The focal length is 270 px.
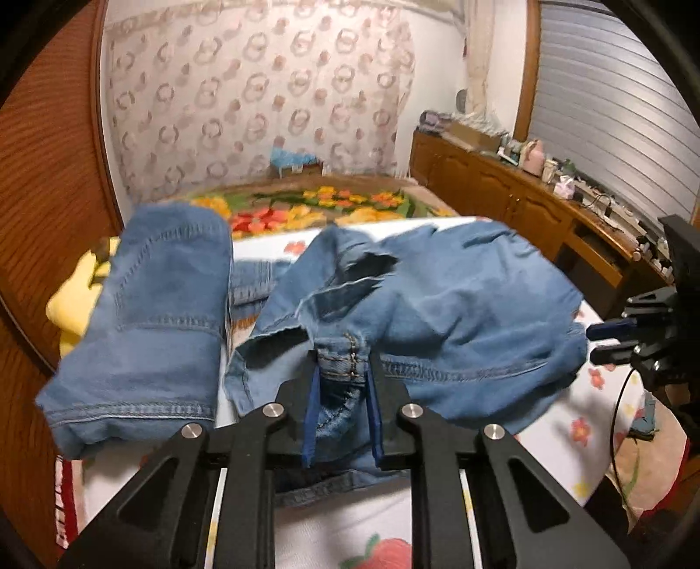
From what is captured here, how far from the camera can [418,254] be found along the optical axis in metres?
0.31

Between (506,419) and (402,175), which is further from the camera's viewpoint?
(402,175)

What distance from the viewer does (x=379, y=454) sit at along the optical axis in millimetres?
64

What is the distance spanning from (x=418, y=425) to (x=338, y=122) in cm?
206.5

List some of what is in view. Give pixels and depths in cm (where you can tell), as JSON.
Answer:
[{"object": "yellow cloth", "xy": [75, 302]}, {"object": "white floral sheet", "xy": [569, 447]}, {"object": "wooden cabinet", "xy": [521, 198], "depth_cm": 118.4}, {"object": "patterned curtain", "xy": [263, 96], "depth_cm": 139.7}, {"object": "flowered blanket", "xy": [333, 201], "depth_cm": 111.5}]

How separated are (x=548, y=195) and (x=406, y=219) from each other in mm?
808

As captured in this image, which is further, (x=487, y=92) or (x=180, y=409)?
(x=487, y=92)

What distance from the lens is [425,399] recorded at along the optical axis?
15.1cm

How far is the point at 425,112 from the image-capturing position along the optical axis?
175.9 centimetres

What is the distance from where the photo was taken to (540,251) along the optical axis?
113.5 centimetres

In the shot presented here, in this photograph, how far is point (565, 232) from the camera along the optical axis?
0.96 metres

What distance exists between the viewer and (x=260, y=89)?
1356 mm

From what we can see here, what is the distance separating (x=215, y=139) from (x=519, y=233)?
2.00 metres

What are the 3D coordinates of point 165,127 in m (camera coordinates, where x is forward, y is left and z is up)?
(1.252, 1.184, 1.110)

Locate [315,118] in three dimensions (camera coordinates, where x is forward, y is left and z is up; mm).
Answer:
(1621, 197, 1243)

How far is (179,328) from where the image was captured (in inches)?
6.97

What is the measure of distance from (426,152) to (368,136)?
0.48 m

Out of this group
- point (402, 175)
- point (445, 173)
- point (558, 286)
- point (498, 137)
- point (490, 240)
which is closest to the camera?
point (558, 286)
